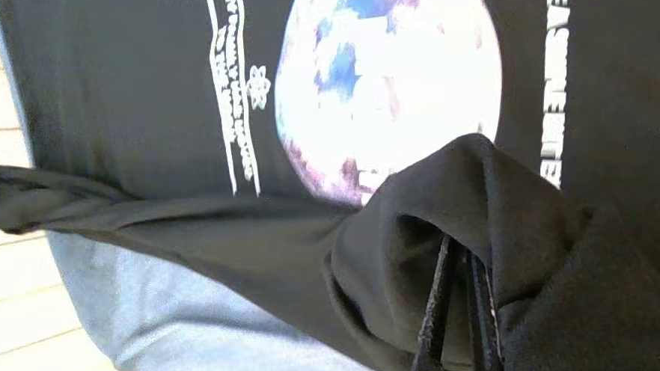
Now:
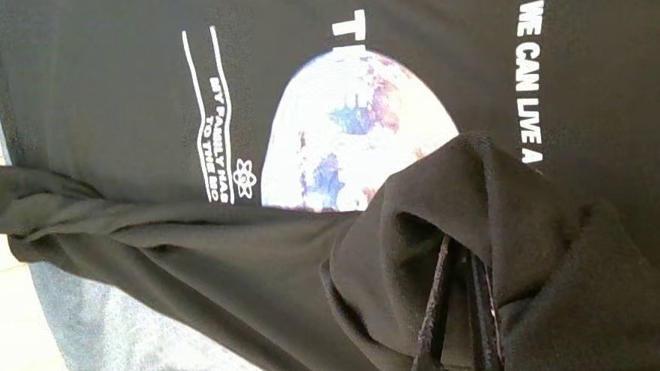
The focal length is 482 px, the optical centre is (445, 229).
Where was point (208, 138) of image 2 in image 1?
[221, 50]
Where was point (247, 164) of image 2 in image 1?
[261, 70]
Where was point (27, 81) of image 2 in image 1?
[37, 16]
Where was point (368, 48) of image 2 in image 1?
out of view
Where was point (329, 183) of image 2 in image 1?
[345, 77]
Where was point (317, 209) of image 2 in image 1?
[333, 106]
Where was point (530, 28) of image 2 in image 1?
out of view
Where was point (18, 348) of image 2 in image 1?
[32, 319]
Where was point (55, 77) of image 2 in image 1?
[66, 8]
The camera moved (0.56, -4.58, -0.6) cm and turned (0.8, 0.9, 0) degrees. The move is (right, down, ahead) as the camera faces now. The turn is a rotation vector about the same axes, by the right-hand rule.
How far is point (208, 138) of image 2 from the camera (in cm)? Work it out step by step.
Match in image 1: (221, 50)
Lens distortion: small
Corrected for the turn = (221, 50) rotated by (-0.8, -0.9, 0) degrees = (213, 56)
Parallax in y = 56 - 138 = -82 px
Pixels from centre = 56 - 229 = -173 px
Depth = (focal length * move down - pixels from centre * move ahead) / parallax = (482 * (-4.58) - (-173) * (-0.6)) / (-82) = (-2207.56 - 103.8) / (-82) = -2311.36 / (-82) = 28.2 cm
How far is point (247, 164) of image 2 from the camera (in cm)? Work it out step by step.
Match in image 1: (261, 70)
Lens distortion: small
Corrected for the turn = (261, 70) rotated by (-0.8, -0.9, 0) degrees = (253, 76)
Parallax in y = 76 - 164 = -88 px
Pixels from centre = 76 - 229 = -153 px
Depth = (focal length * move down - pixels from centre * move ahead) / parallax = (482 * (-4.58) - (-153) * (-0.6)) / (-88) = (-2207.56 - 91.8) / (-88) = -2299.36 / (-88) = 26.1 cm
